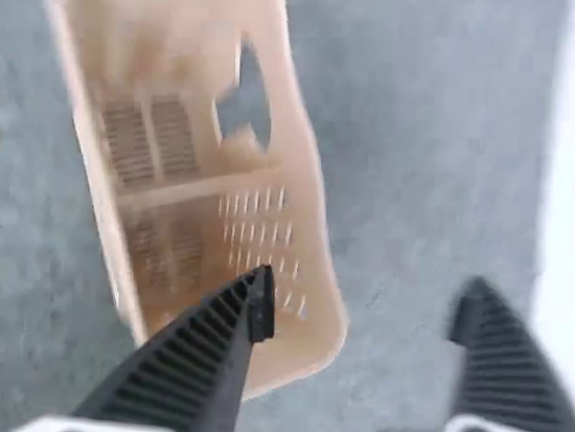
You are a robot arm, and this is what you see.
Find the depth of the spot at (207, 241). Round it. The camera is 32 cm from the spot at (207, 241).
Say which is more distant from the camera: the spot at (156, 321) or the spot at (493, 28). I'd go with the spot at (493, 28).
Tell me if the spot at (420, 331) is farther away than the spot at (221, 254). Yes
